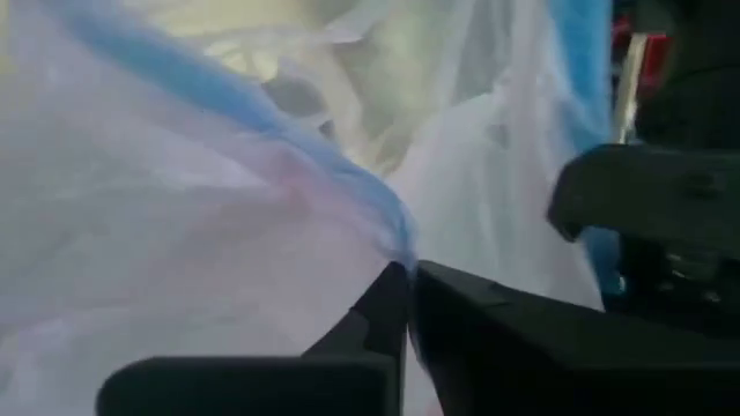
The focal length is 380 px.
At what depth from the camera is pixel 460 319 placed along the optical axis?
69mm

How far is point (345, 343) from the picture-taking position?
0.062m

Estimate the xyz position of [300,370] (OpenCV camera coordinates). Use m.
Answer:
(-0.007, 0.016, 0.037)

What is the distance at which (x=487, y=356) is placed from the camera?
2.25 inches

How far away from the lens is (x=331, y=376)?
36mm

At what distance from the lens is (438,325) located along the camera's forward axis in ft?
0.223

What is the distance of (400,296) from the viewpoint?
8.2cm

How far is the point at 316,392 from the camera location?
0.036 m

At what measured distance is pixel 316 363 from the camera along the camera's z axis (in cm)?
3.6

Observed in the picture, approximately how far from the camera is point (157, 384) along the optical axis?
0.036m
